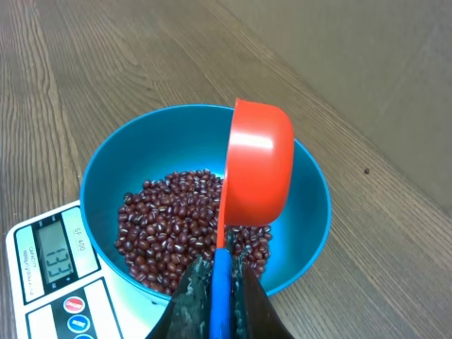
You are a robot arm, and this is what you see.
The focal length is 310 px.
(1) Relative to the hand, does the blue bowl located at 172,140 fall on the left or right?
Solution: left
(2) How far must I push the gripper forward so the fingertips line up with the scale located at 76,300?
Solution: Still 9.2 cm.
(3) Is the scoop beyond where the jaws end up after a 9.6 cm advance along their pointing direction? Answer yes or no.
Solution: no
